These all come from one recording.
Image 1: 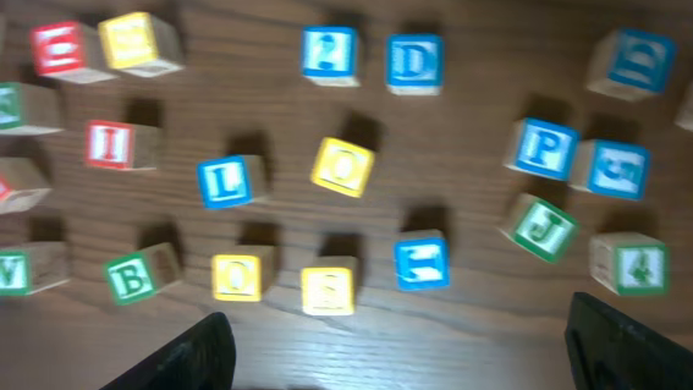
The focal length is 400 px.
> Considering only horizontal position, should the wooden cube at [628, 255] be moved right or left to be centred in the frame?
Left
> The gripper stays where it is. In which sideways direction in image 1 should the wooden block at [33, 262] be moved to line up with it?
Right
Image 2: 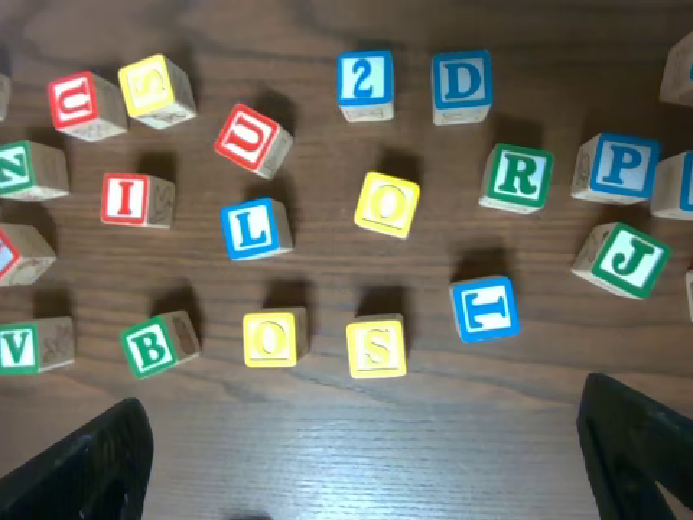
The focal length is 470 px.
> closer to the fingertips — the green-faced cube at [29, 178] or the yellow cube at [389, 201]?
The yellow cube
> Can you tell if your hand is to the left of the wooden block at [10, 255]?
No
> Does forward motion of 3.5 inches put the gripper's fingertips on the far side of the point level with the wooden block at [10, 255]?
No
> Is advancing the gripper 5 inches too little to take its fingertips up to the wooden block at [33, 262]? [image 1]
Yes
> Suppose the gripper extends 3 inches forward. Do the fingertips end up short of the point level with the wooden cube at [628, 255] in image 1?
Yes
